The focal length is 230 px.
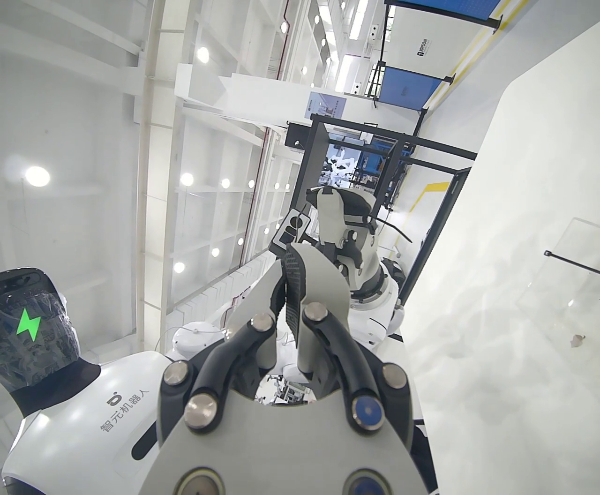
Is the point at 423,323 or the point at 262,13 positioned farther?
the point at 262,13

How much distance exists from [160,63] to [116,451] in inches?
136.94

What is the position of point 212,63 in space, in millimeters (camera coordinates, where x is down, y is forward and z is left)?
(-2621, 3148, 1186)

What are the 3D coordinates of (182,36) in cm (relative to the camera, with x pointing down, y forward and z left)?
(-234.3, 237.4, 125.5)

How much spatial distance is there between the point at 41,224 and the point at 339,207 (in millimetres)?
3147

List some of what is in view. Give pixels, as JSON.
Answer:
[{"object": "clear plastic tray", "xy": [561, 300]}]

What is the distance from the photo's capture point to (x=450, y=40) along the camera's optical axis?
252.3cm

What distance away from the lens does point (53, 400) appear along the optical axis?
0.32 meters

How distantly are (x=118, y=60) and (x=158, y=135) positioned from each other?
843mm

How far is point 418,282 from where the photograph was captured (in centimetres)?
58.3

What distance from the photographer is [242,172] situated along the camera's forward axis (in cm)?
451.6

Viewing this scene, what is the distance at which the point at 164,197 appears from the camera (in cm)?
285.6

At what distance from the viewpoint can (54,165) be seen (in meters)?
2.03

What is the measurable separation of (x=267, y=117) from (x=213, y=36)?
132.1 centimetres

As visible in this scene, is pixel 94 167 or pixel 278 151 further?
pixel 278 151

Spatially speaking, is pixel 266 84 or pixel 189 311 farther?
pixel 189 311

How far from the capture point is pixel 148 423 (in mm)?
326

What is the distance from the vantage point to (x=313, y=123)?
0.83m
